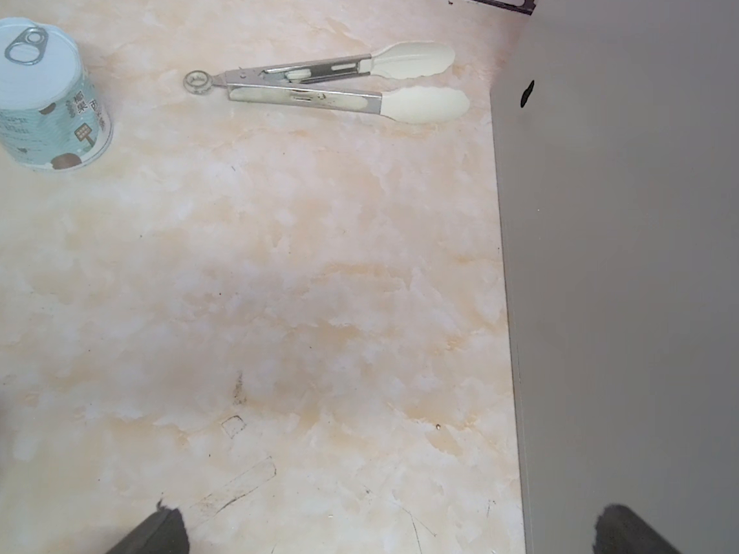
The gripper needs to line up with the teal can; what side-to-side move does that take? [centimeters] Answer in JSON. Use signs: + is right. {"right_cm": -24.0}
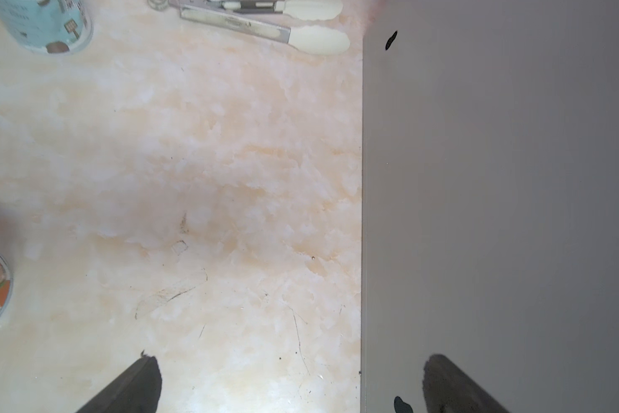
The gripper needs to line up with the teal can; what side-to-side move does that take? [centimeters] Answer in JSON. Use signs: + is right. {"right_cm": -21.1}
